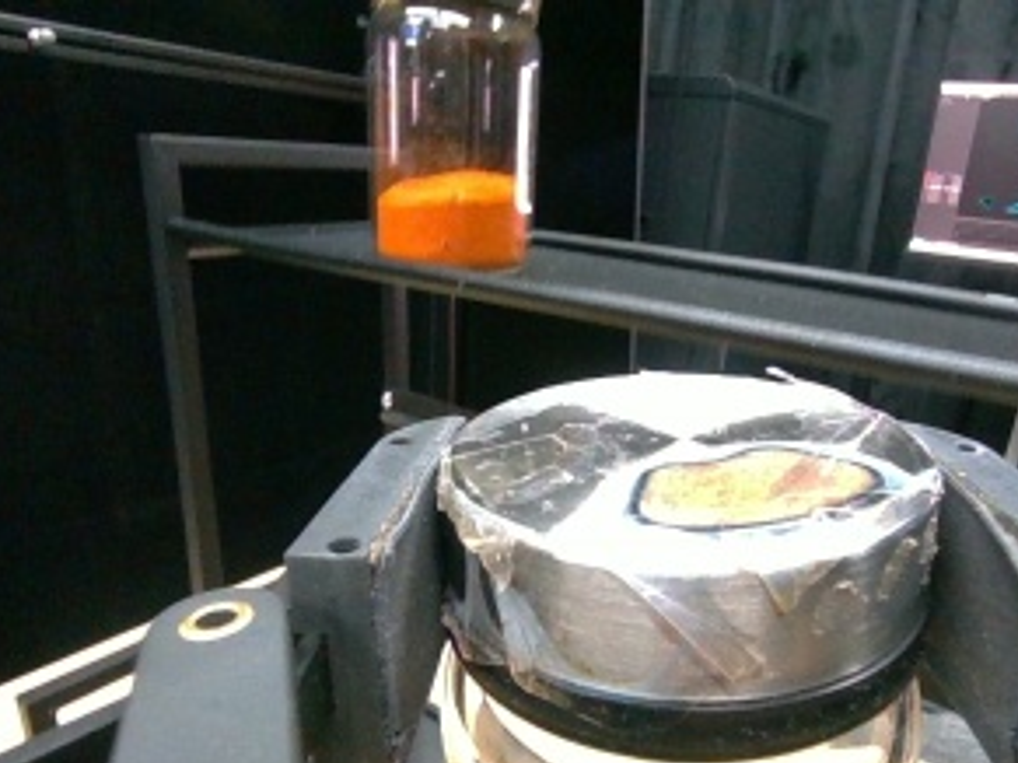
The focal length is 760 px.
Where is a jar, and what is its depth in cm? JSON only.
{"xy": [456, 57], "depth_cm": 23.1}
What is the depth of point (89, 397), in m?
1.002
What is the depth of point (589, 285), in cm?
22.1
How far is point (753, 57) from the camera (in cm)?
200.1
